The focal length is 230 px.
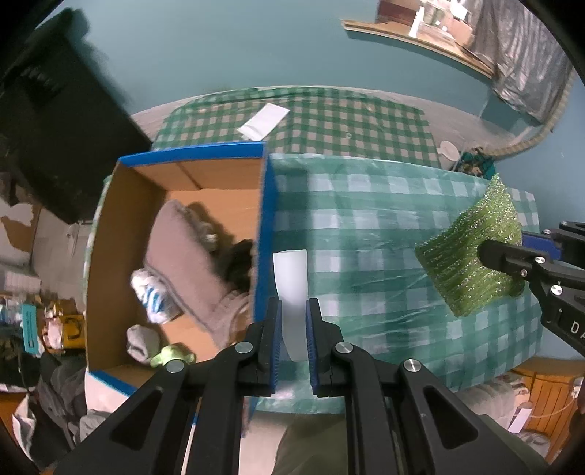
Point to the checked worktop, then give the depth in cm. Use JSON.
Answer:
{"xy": [366, 227], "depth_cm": 30.8}

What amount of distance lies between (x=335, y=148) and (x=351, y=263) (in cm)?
56.3

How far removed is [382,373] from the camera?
0.064 metres

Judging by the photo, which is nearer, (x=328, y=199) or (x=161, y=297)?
(x=161, y=297)

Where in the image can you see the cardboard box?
[261,234]

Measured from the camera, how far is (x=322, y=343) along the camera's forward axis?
8.0cm

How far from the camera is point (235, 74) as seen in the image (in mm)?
672

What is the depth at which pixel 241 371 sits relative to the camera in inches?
2.66

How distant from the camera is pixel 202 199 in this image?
0.327 m

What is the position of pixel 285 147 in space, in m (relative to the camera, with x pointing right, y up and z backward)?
(-0.019, 0.337, -0.714)

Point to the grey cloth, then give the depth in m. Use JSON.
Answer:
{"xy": [187, 263], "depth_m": 0.229}

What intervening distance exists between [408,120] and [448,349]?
862 millimetres

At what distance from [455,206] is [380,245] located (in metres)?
0.172

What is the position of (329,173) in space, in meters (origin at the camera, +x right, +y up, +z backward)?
(0.059, 0.112, -0.328)

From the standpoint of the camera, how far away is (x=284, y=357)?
10.70 inches

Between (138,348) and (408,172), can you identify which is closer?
(138,348)

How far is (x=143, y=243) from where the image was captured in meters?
0.312

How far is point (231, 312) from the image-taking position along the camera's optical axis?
21.7cm

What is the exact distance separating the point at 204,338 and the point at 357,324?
0.213 m

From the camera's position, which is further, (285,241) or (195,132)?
(195,132)
